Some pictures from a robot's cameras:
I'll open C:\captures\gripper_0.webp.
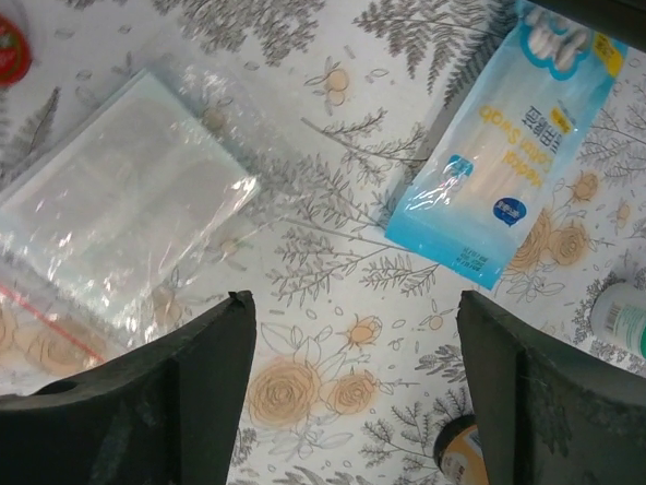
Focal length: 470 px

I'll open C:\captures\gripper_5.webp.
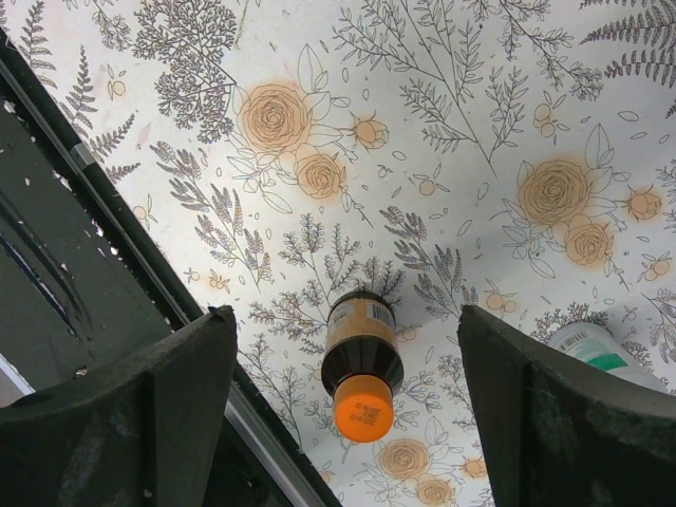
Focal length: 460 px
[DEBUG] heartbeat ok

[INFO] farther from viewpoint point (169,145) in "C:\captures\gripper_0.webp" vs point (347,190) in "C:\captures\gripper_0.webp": point (347,190) in "C:\captures\gripper_0.webp"
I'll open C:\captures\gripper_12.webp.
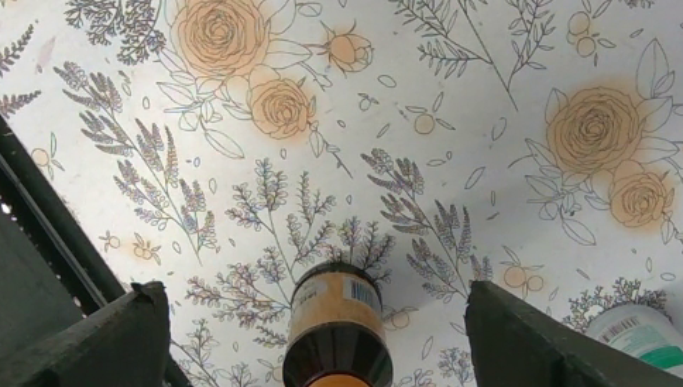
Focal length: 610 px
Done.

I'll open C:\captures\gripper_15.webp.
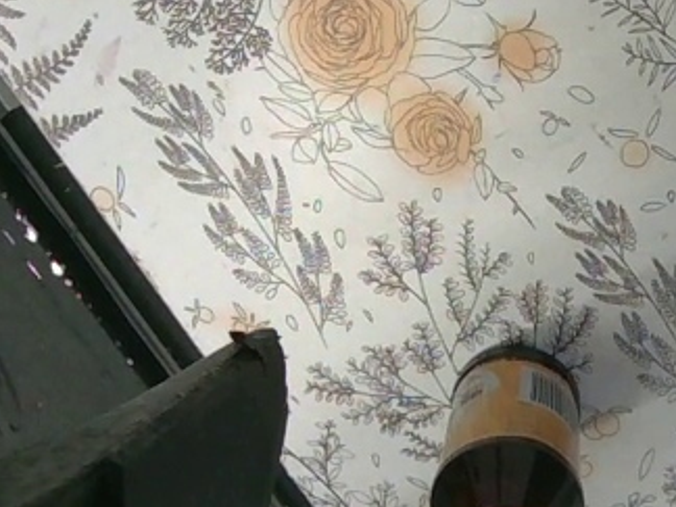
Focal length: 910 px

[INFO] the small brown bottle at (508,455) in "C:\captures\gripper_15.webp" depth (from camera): 9.8 inches
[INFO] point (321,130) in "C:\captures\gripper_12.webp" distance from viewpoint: 10.9 inches
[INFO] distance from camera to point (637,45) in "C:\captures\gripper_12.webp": 10.6 inches
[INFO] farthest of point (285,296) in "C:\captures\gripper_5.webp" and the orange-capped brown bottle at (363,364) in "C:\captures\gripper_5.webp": point (285,296) in "C:\captures\gripper_5.webp"
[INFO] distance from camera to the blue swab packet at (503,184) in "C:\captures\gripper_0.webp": 10.2 inches
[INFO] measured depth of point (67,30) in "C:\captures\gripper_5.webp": 10.0 inches
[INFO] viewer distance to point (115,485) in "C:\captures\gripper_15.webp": 3.6 inches
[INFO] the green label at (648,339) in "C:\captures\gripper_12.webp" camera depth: 10.9 inches
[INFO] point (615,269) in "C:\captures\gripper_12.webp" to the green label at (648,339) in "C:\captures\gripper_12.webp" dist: 1.5 inches
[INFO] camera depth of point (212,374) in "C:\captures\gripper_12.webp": 12.4 inches
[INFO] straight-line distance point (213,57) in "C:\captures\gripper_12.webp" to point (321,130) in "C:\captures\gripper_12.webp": 2.2 inches
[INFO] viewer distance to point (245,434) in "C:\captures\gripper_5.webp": 13.3 inches
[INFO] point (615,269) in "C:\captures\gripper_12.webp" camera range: 11.8 inches
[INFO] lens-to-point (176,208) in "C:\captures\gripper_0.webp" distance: 8.4 inches
